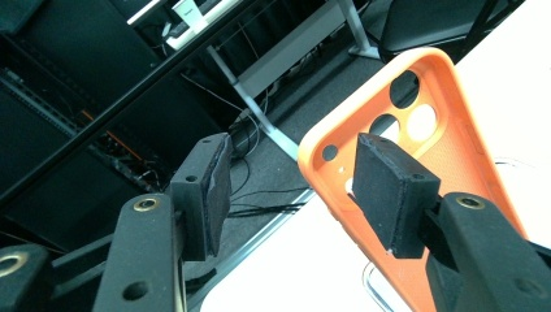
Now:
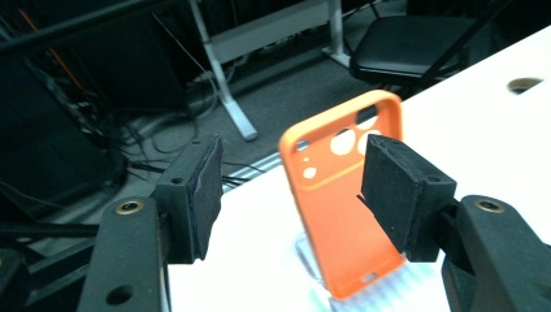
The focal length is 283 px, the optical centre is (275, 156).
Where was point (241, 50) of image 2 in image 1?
[268, 79]
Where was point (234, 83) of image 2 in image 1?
[272, 112]
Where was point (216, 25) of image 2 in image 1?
[240, 65]
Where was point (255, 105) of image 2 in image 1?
[298, 127]
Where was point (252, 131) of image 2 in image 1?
hidden
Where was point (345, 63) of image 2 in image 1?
[375, 55]
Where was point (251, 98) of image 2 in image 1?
[292, 120]
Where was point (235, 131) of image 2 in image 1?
[286, 158]
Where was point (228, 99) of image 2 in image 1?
[270, 129]
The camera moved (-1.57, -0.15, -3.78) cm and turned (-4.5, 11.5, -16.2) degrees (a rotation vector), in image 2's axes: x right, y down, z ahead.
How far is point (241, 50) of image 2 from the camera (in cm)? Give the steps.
In image 1: (268, 79)
Lens distortion: small
With the camera's turn undone = (268, 79) rotated by (4.5, -11.5, 16.2) degrees = (236, 46)
Parallax in x = 236 - 241 = -5 px, too small to triangulate
Estimated depth: about 149.7 cm
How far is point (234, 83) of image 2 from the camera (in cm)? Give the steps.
In image 1: (272, 112)
Lens distortion: small
With the camera's turn undone = (272, 112) rotated by (4.5, -11.5, 16.2) degrees = (231, 81)
Parallax in x = 231 - 234 = -3 px, too small to triangulate
Estimated depth: about 178.8 cm
